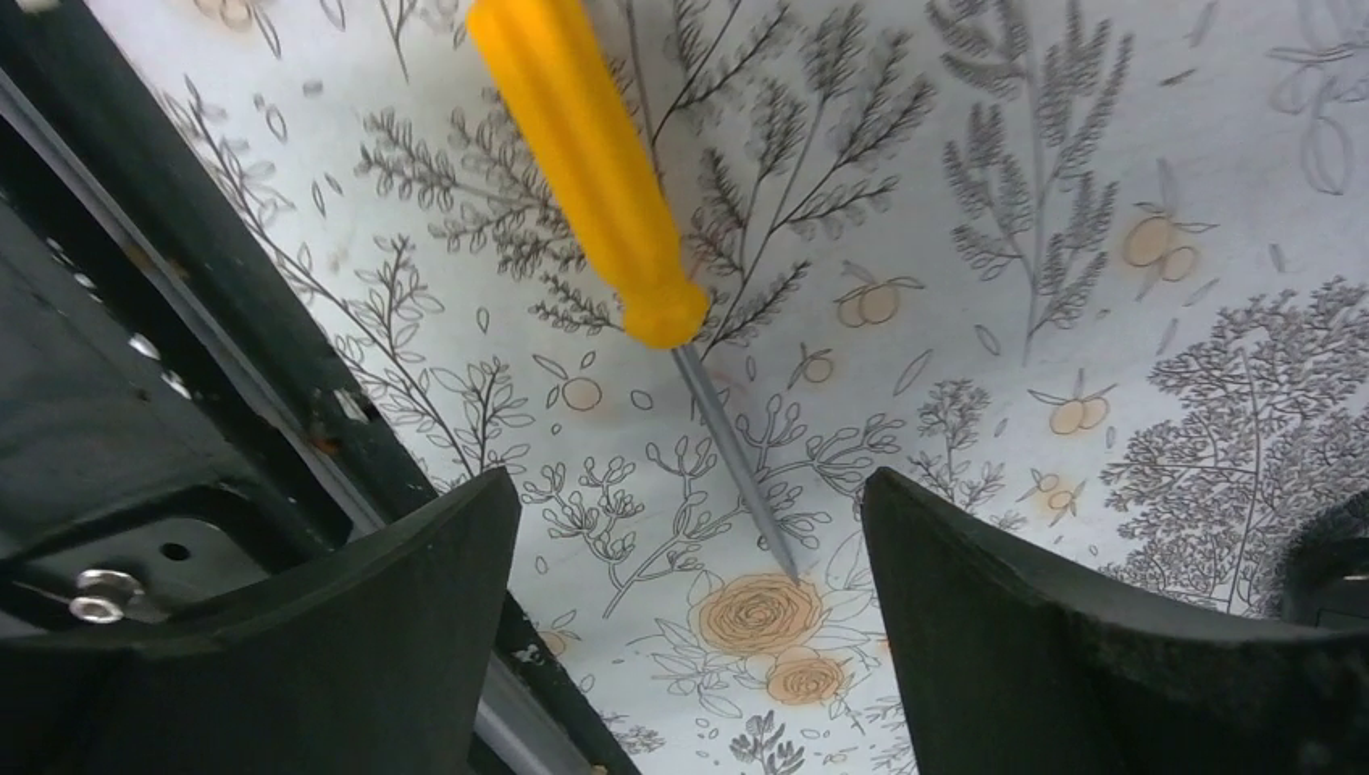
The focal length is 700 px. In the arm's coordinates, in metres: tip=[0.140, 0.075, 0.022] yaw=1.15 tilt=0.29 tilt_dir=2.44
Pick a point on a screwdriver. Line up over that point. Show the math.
Screwdriver: at (530, 33)
Going straight down, the gripper lands at: (680, 419)
Error right in the picture ≈ -0.022 m
Error up in the picture ≈ 0.086 m
Picture right, in the arm's axes = (cos(yaw), sin(yaw)) = (cos(1.15), sin(1.15)) = (0.408, 0.913)
Picture up, in the arm's axes = (-sin(yaw), cos(yaw)) = (-0.913, 0.408)
Move = error right × picture right + error up × picture up = -0.022 × (0.408, 0.913) + 0.086 × (-0.913, 0.408) = (-0.087, 0.015) m
Goal = tip + move = (0.140, 0.075) + (-0.087, 0.015) = (0.053, 0.090) m
Distance to move = √((-0.087)² + 0.015²) = 0.088 m
Lined up to begin with (within 0.02 m)? 0.088 ≥ 0.02, so no
